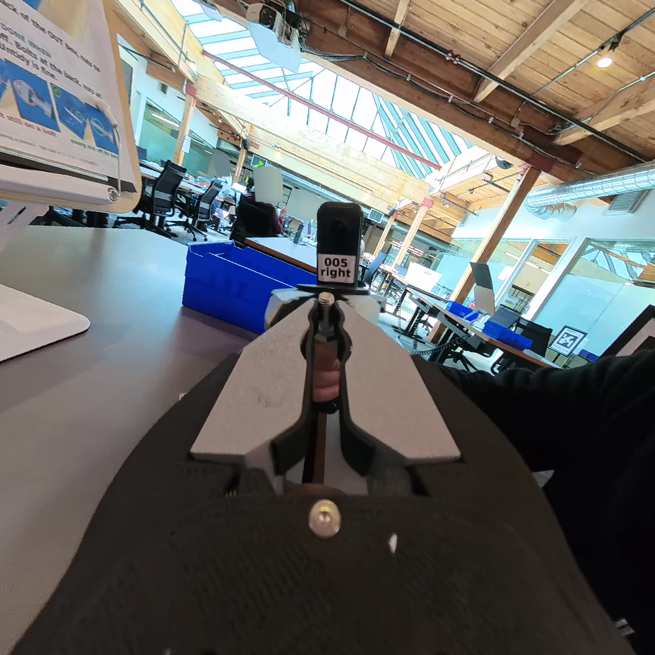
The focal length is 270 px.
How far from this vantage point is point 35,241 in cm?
45.5

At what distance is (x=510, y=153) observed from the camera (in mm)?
3711

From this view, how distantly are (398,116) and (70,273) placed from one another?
19.857 feet

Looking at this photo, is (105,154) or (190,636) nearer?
(190,636)

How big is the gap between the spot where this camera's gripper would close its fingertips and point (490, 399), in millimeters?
352

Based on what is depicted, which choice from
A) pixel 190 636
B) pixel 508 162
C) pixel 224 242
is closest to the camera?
pixel 190 636

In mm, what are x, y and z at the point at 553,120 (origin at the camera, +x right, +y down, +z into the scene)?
(2841, -2609, 3459)

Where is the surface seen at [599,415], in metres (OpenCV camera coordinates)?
(0.317, 0.102, 0.320)

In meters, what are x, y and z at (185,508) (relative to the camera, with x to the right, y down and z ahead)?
(-0.028, 0.036, 0.054)

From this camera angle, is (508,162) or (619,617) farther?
(508,162)

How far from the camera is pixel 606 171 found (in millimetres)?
3530

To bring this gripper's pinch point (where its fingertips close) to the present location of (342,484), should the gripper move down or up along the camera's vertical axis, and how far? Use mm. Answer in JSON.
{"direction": "down", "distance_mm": 160}

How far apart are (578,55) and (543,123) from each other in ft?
2.921

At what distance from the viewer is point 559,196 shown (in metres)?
3.725

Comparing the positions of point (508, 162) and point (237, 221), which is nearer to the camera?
point (237, 221)

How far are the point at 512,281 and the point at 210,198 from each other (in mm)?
5321

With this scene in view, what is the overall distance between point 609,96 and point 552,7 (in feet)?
4.010

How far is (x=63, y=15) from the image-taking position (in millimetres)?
230

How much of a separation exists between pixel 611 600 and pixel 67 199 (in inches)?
22.63

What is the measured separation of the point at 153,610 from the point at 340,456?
26.4 cm

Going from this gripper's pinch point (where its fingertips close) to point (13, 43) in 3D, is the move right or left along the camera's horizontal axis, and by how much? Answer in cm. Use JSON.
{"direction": "left", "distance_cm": 22.4}

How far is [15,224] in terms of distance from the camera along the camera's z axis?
9.87 inches

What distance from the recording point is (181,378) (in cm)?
29.7

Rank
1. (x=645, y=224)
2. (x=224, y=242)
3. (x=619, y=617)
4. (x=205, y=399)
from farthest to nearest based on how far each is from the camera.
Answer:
(x=645, y=224) > (x=224, y=242) > (x=619, y=617) > (x=205, y=399)

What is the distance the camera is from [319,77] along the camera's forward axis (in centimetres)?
492.2

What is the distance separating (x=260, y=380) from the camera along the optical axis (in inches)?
3.32

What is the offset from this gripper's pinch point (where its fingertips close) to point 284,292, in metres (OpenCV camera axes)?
(-0.034, -0.013, 0.064)
